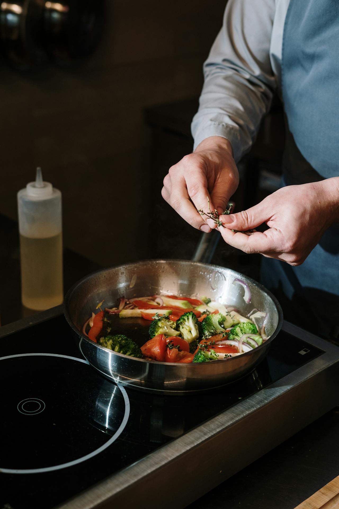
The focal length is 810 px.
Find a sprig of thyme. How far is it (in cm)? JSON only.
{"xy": [217, 215], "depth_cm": 101.2}
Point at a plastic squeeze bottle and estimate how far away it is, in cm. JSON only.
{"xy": [40, 244], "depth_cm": 121.5}
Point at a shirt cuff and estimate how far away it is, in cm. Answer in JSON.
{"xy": [220, 132], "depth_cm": 120.5}
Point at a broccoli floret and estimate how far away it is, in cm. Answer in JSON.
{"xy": [121, 345], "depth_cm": 95.1}
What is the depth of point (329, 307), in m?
1.23
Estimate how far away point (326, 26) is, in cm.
115.9
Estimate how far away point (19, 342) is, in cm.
99.3
